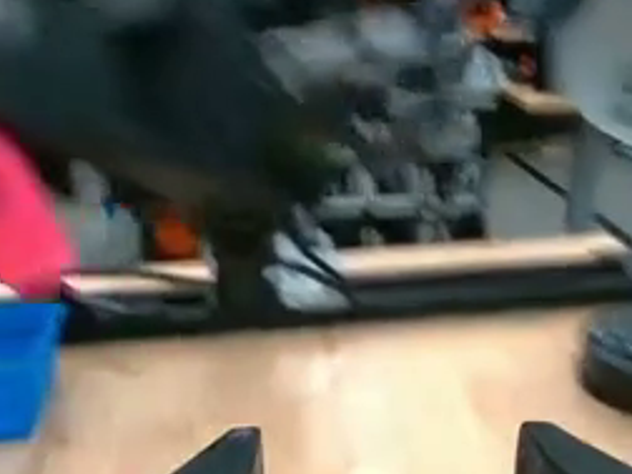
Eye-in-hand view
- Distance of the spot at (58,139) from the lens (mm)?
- That's 180 mm.
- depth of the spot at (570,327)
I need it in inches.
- Estimated at 25.5 in.
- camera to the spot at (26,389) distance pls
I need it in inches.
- Approximately 20.1 in.
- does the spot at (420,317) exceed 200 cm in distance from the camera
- no
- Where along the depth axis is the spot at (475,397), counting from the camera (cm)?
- 54.6 cm.
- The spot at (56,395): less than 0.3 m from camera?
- no
